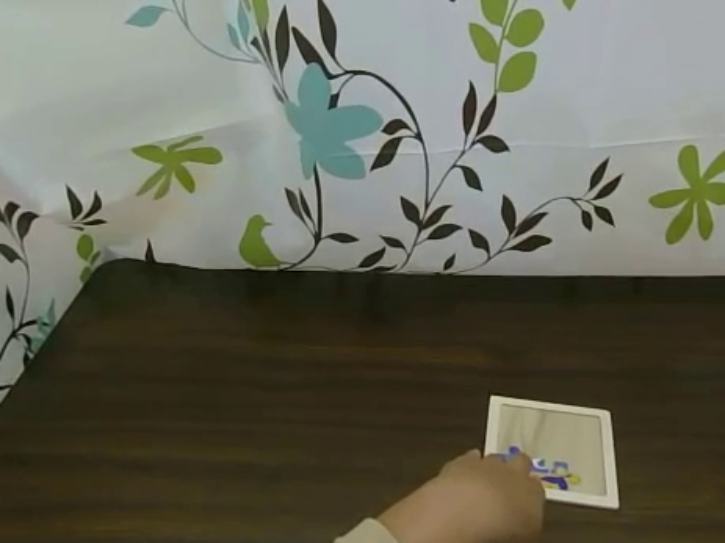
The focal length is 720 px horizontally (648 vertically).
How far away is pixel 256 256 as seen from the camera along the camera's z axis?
2.635ft

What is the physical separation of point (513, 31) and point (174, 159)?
0.357m

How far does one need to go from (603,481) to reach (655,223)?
29.7 centimetres

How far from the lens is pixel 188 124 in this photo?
0.681 m

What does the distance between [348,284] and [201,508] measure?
0.365 m

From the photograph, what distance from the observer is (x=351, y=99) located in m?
0.596

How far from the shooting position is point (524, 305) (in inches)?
32.60

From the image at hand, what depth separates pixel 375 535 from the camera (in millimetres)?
435

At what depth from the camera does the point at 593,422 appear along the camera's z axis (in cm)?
65.8

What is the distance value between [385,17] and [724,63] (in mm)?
300

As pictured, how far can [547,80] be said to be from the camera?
0.594 m

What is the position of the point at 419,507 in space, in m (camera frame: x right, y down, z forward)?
(0.035, 0.154, 0.445)

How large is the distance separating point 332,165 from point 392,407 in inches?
9.97

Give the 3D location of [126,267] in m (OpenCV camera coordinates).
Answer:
(-0.284, -0.007, 0.891)

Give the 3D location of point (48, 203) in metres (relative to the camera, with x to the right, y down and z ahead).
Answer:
(-0.267, -0.065, 0.628)

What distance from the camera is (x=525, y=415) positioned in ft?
2.187

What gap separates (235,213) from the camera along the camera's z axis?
78.6 cm
